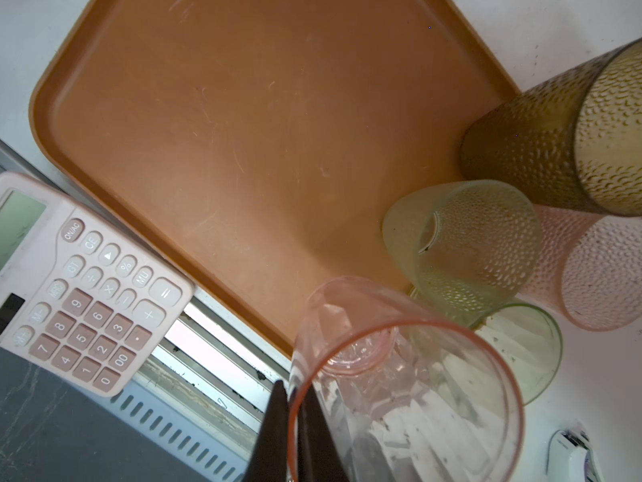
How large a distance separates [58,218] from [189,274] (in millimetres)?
96

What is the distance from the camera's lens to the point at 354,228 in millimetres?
232

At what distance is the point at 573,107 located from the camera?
142 millimetres

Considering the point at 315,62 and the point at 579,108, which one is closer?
the point at 579,108

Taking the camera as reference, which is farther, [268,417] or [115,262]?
[115,262]

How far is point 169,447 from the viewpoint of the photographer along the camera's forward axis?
24.2 centimetres

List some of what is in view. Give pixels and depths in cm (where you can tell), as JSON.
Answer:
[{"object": "clear pink glass", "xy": [407, 376]}, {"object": "olive-brown cup", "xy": [586, 133], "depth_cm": 13.9}]

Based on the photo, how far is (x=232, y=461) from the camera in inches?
10.09

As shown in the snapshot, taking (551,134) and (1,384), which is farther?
(1,384)

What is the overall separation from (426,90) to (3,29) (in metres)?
0.313

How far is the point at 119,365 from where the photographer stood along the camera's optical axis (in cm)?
20.3

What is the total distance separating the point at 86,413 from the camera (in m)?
0.222

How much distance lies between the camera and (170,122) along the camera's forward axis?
0.192 m

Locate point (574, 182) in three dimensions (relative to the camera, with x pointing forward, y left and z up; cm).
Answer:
(14.7, -12.1, 2.6)

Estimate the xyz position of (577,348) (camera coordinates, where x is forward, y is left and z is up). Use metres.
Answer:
(0.297, -0.248, -0.099)

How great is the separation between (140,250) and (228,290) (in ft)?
0.246

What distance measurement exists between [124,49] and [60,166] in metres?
0.093

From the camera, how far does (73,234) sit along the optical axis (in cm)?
17.3
